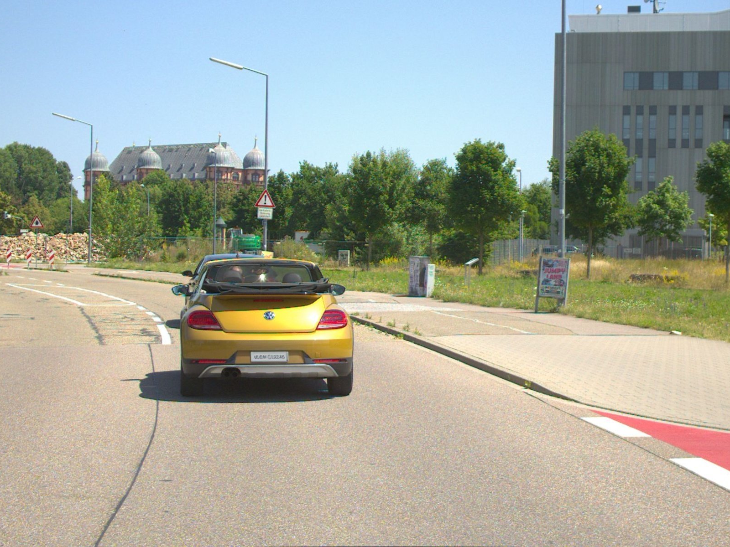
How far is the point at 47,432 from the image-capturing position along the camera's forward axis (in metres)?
13.2

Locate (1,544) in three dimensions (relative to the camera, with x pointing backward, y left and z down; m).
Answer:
(-8.28, 1.92, 1.42)

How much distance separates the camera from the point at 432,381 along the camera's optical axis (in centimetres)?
1834

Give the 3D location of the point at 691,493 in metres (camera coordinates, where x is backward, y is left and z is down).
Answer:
(-10.09, -2.11, 1.41)

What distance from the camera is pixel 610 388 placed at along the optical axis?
16.7 m

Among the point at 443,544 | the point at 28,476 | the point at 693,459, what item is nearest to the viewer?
the point at 443,544

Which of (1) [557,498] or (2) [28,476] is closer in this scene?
(1) [557,498]

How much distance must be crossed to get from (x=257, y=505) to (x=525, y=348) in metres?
13.5

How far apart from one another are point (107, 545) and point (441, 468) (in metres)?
3.47

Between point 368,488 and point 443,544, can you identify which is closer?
point 443,544

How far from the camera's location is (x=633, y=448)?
487 inches

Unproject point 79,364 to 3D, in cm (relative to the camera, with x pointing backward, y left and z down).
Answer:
(-2064, 376, 119)

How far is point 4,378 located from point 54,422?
503 cm

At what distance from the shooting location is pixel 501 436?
13.1 metres

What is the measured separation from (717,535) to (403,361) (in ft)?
41.1

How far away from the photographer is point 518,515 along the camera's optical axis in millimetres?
9295

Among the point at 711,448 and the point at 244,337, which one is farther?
the point at 244,337

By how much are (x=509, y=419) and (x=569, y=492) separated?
428cm

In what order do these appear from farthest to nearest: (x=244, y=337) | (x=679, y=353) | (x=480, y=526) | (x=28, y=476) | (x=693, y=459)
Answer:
(x=679, y=353) → (x=244, y=337) → (x=693, y=459) → (x=28, y=476) → (x=480, y=526)

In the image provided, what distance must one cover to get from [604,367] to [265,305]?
5.42 meters

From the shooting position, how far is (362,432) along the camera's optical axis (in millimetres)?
13325

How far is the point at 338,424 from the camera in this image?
13877 millimetres

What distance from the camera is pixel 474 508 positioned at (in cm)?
954
